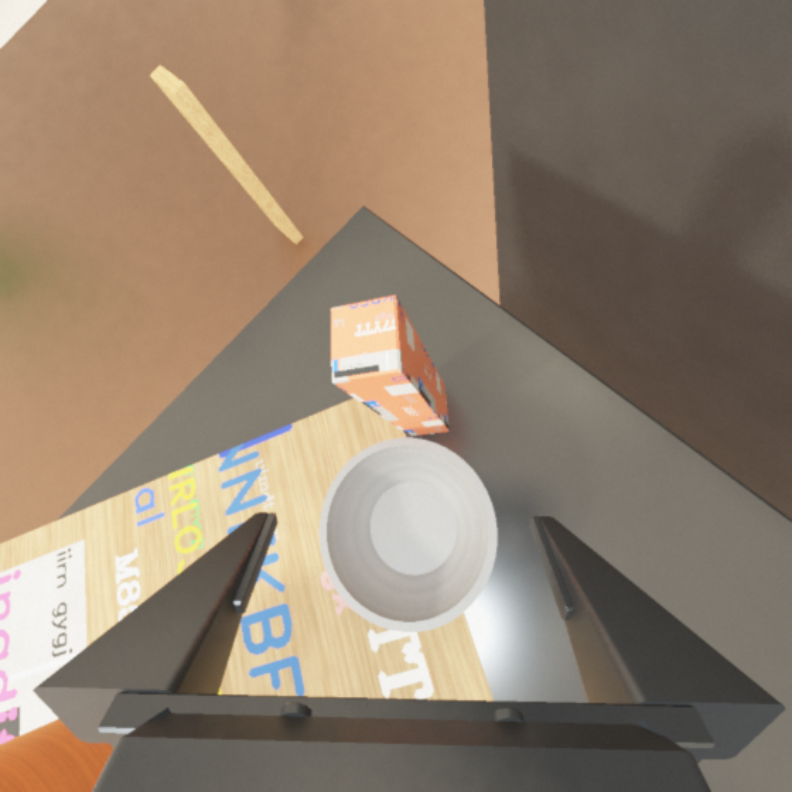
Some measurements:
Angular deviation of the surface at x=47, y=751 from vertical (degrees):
1 deg
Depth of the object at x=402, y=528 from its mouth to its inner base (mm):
18 mm
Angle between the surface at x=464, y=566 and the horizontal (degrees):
47 deg
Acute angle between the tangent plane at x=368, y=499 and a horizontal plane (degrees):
41 deg
